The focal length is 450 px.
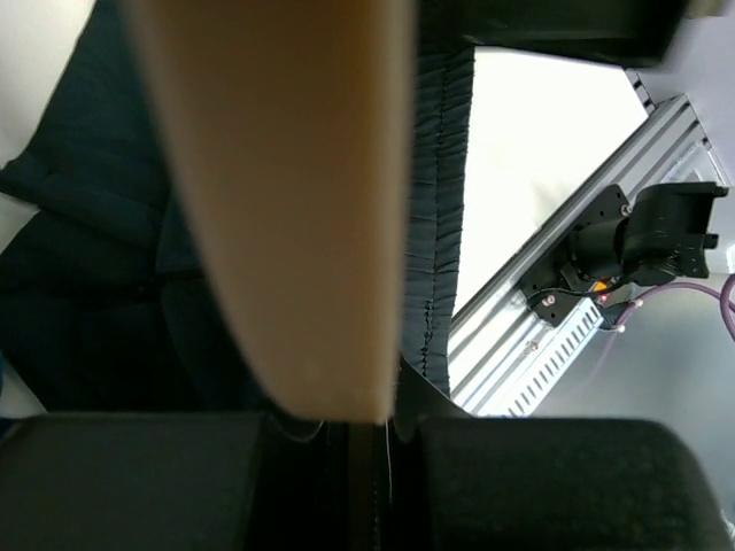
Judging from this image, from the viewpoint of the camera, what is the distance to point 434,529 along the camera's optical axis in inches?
1.16

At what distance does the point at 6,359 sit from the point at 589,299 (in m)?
0.556

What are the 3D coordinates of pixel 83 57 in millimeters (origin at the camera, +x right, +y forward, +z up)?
(-214, 330, 166)

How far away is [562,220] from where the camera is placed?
511 millimetres

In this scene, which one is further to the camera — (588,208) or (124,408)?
(588,208)

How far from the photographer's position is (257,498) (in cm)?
3.0

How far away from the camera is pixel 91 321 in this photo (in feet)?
1.076

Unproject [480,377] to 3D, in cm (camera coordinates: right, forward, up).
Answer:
(11.4, 45.7, -10.0)

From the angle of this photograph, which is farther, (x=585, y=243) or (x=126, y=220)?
(x=585, y=243)

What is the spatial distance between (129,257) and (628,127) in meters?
0.603

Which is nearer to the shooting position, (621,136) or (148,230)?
(148,230)

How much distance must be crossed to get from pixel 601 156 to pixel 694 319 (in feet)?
0.873

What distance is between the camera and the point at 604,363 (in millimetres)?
532

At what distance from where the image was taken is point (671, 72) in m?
0.615

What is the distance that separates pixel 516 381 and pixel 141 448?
48.5 cm

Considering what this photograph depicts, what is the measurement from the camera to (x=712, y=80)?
593 millimetres

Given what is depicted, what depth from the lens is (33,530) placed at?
29 millimetres
